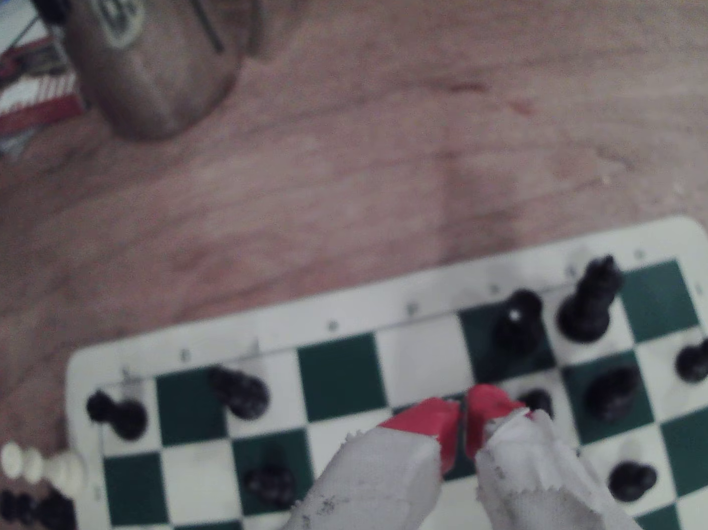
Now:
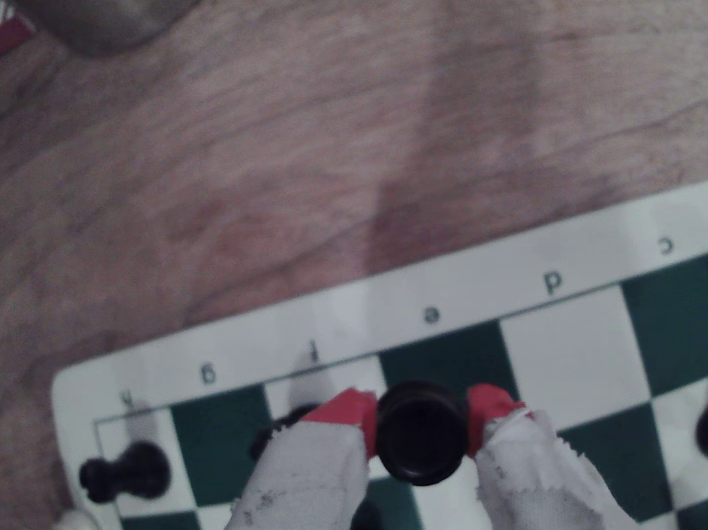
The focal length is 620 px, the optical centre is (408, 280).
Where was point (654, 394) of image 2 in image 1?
[478, 385]
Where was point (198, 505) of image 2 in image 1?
[163, 446]
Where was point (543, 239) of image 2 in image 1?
[409, 283]
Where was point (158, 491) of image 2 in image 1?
[135, 437]
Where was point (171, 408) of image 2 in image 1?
[156, 378]
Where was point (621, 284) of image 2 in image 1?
[458, 313]
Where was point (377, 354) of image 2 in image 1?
[296, 349]
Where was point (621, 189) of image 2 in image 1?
[465, 254]
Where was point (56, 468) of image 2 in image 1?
[59, 421]
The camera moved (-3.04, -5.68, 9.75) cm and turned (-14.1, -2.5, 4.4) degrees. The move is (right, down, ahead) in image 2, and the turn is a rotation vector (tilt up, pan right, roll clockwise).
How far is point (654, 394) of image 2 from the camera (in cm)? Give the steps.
In image 1: (478, 385)
Lens distortion: too large to triangulate
Depth by eye ≈ 16.8 cm
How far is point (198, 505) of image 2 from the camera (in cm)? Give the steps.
In image 1: (163, 446)
Lens distortion: too large to triangulate
Depth by eye ≈ 18.4 cm
